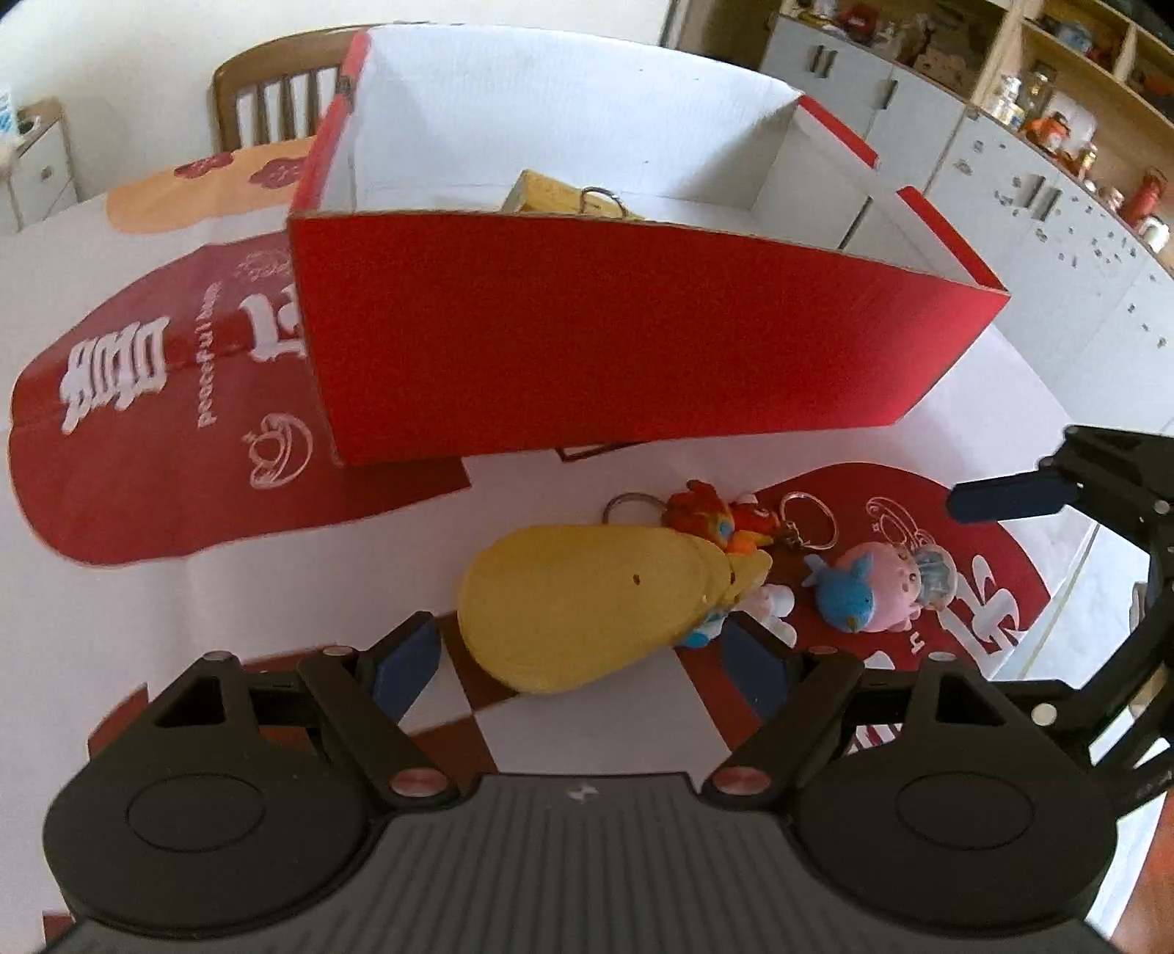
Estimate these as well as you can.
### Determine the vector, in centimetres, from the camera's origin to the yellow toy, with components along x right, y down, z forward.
(-0.6, 3.2, 14.7)

